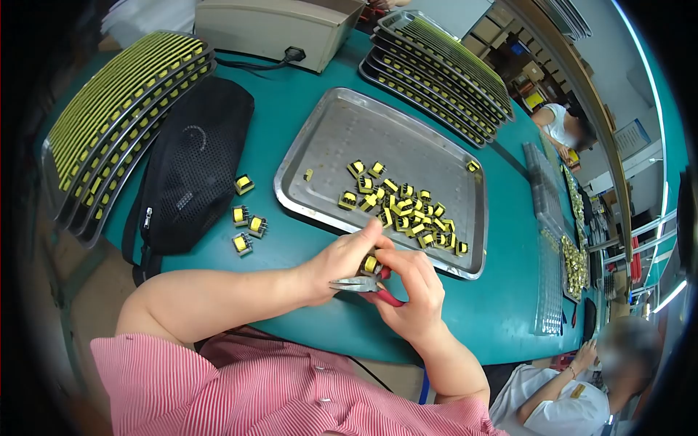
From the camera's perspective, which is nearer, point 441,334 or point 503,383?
point 441,334

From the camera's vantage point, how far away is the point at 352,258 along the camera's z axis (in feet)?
0.660

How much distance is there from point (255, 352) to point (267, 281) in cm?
22.2

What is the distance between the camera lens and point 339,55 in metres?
0.438

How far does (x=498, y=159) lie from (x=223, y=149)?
2.163 ft

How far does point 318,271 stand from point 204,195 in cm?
15.1

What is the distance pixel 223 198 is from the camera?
0.753ft

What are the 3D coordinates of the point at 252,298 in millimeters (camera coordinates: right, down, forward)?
(-94, 71, 181)

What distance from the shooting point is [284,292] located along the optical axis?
188 mm

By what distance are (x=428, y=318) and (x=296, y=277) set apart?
0.137 metres

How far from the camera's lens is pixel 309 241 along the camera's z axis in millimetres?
291

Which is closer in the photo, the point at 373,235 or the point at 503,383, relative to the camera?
the point at 373,235

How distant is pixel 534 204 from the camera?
555 mm

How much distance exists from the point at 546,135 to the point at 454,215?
148.8 centimetres

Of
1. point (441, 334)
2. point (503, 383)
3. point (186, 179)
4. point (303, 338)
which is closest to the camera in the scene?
point (186, 179)

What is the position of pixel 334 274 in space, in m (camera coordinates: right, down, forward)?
(-0.018, 0.048, 0.196)

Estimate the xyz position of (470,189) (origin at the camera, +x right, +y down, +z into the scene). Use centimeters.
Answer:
(25.3, -7.0, 43.3)

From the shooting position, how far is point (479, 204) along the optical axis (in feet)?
1.370

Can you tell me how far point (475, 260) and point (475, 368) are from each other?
207 millimetres

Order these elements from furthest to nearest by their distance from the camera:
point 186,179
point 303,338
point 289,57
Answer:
point 289,57
point 303,338
point 186,179

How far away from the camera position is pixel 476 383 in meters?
0.227

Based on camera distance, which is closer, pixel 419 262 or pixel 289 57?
pixel 419 262

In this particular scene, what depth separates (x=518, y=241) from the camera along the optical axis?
485 millimetres
